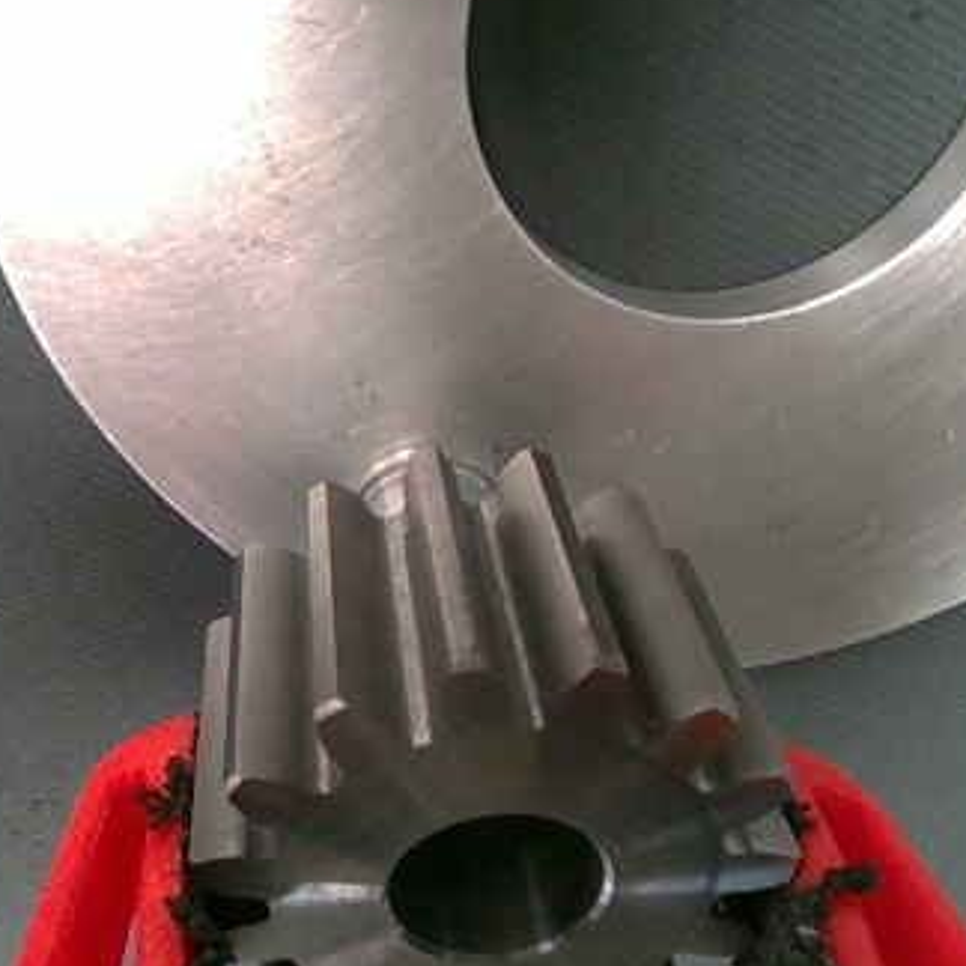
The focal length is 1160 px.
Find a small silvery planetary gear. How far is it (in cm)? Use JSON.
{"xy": [493, 773], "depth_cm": 7.3}
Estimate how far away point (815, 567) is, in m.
0.127
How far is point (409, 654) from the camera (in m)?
0.075
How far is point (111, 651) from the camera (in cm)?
13.3
